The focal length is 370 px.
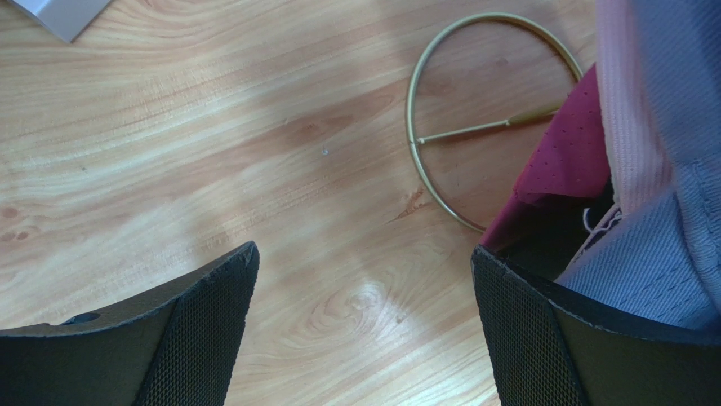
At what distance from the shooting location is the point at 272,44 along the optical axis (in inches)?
7.71

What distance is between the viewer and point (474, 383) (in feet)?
0.746

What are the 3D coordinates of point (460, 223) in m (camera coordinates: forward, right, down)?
(0.227, 0.059, 0.010)

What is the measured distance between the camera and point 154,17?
7.07 inches

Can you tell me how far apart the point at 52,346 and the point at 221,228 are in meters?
0.138

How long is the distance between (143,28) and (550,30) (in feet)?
0.820

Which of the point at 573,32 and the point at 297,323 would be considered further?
the point at 573,32

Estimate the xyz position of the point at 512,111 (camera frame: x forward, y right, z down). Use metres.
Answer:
(0.240, 0.097, -0.062)

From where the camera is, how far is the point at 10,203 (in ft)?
0.530

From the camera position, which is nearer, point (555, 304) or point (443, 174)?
point (555, 304)

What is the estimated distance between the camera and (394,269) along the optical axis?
0.700 feet

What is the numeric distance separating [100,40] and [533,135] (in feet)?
0.824

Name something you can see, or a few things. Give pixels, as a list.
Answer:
- gold wire ring (474, 127)

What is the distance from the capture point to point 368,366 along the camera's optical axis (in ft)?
0.682

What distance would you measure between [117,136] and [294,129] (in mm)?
85

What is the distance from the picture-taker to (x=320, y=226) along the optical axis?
0.201m

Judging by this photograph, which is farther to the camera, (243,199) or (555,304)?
(243,199)

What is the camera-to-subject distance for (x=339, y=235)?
205 mm
